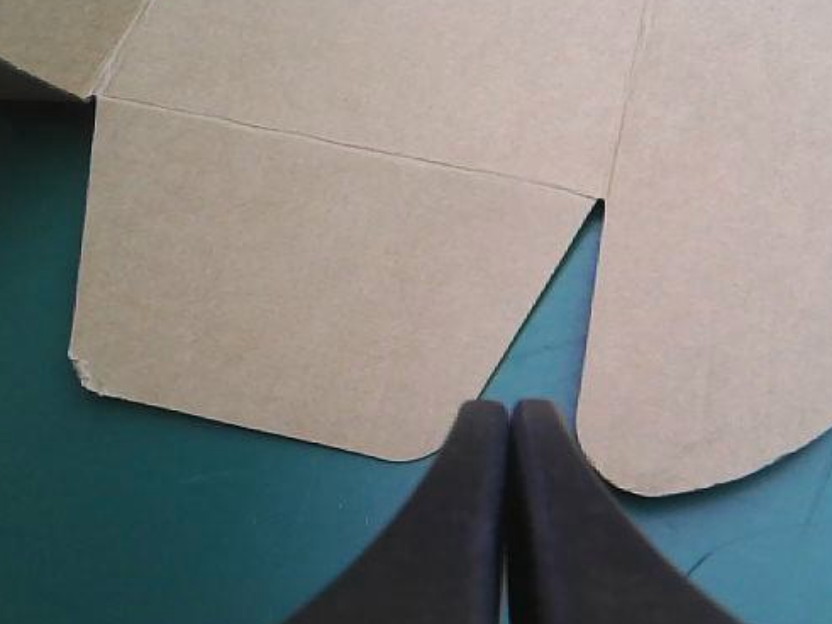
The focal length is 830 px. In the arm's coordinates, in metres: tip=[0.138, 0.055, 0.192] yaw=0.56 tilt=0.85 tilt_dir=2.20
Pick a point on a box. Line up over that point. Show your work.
Box: pixel (383, 128)
Where the gripper would land: (529, 553)
Gap right in the picture ≈ -0.045 m
Gap up in the picture ≈ 0.124 m
Picture right, in the arm's axes = (cos(yaw), sin(yaw)) = (cos(0.56), sin(0.56)) = (0.847, 0.531)
Picture up, in the arm's axes = (-sin(yaw), cos(yaw)) = (-0.531, 0.847)
Move = gap right × picture right + gap up × picture up = -0.045 × (0.847, 0.531) + 0.124 × (-0.531, 0.847) = (-0.104, 0.081) m
Target = tip + move = (0.138, 0.055) + (-0.104, 0.081) = (0.034, 0.136) m
Distance to move = √((-0.104)² + 0.081²) = 0.132 m
Already lined up (within 0.02 m)? 0.132 ≥ 0.02, so no
